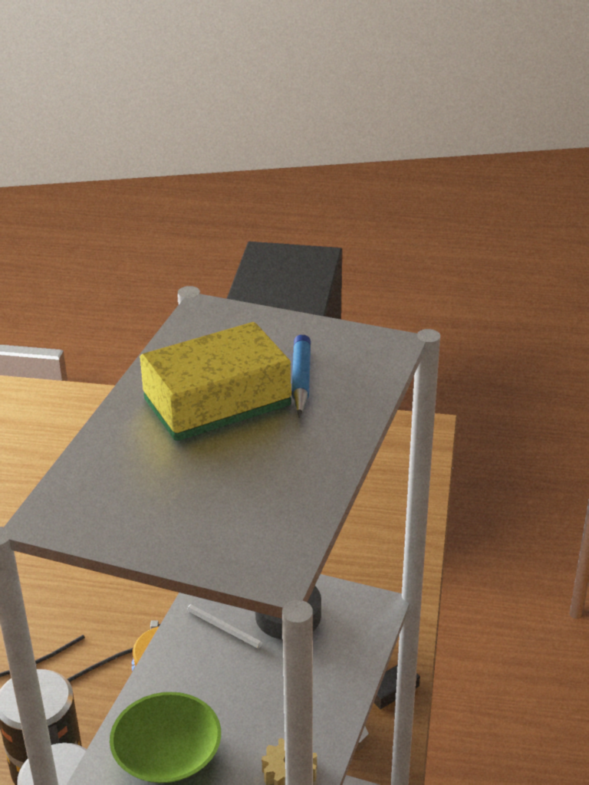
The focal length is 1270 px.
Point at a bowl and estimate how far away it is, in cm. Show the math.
Pixel: (165, 737)
Opposite edges: (110, 737), (220, 737)
Apparent span = 220 - 110 = 110 px
Real span ≈ 8.3 cm
Depth = focal length · real span / apparent span = 1270 · 8.3 / 110 = 95.8 cm
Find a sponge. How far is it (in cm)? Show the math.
Pixel: (215, 380)
Opposite edges: (146, 401), (289, 359)
Apparent span = √((289 - 146)² + (401 - 359)²) = 149 px
Real span ≈ 10.1 cm
Depth = focal length · real span / apparent span = 1270 · 10.1 / 149 = 86.1 cm
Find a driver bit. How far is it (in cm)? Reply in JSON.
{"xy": [225, 626], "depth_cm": 105.8}
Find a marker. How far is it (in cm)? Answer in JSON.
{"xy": [301, 372], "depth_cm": 87.6}
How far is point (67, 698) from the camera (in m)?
1.22
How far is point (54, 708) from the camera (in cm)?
121.0
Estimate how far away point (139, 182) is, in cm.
438.5
